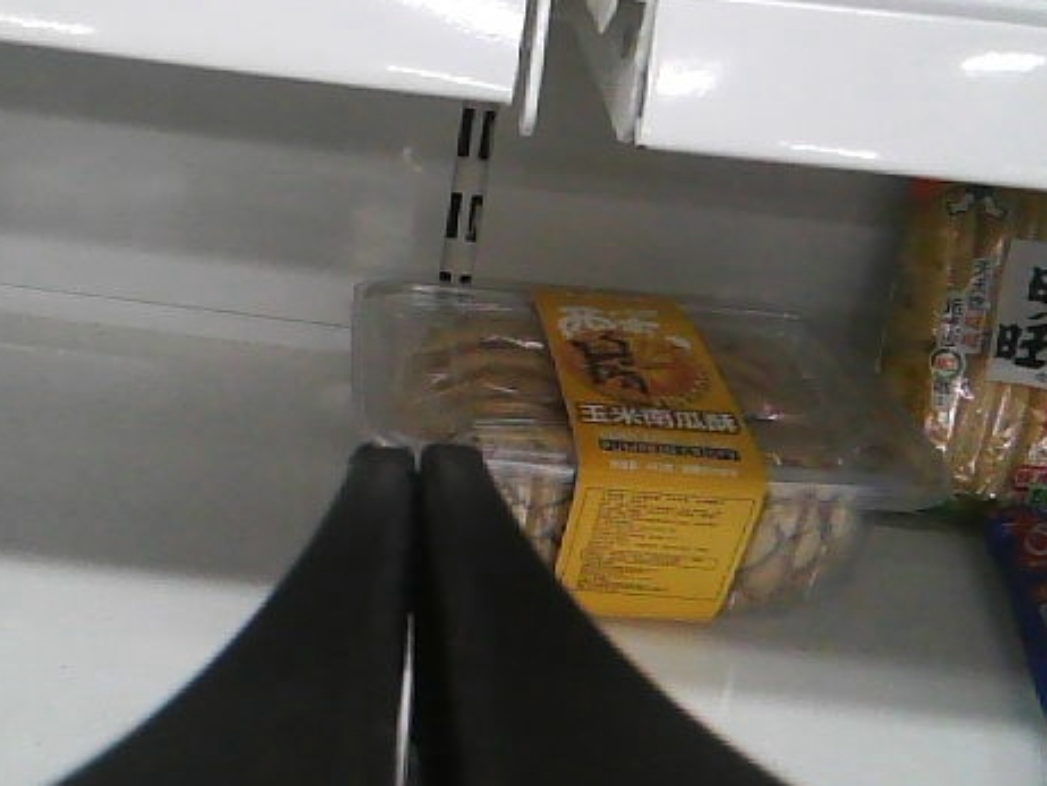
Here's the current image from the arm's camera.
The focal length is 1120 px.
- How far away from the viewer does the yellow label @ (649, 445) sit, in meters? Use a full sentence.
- The camera is separated from the yellow label @ (649, 445) by 0.433 meters.
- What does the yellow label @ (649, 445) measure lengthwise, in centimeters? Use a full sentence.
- The longest visible dimension of the yellow label @ (649, 445) is 15.3 centimeters.
